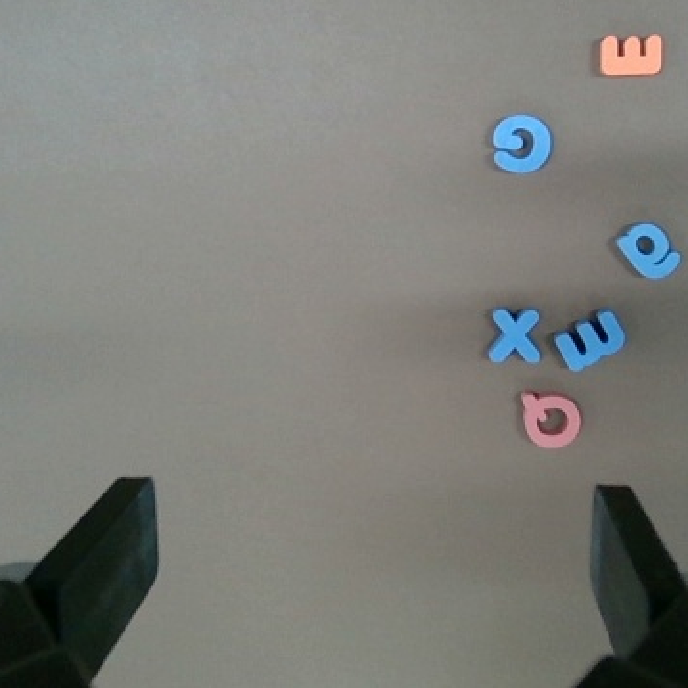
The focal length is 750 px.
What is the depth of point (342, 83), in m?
0.41
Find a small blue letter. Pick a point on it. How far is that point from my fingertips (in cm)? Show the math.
Where the fingertips would meet: at (375, 520), depth ~ 16.4 cm
Small blue letter: at (520, 137), depth ~ 41.4 cm
Ahead = object depth - fingertip depth = 41.4 - 16.4 = 25.0 cm
Right of the fingertips ~ 6.5 cm
Down from the fingertips ~ -12.0 cm
Distance = sqrt(ahead**2 + right**2 + down**2) = sqrt(25.0**2 + 6.5**2 + (-12.0)**2) = 28.5 cm
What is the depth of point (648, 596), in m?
0.11
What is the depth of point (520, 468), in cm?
44.9
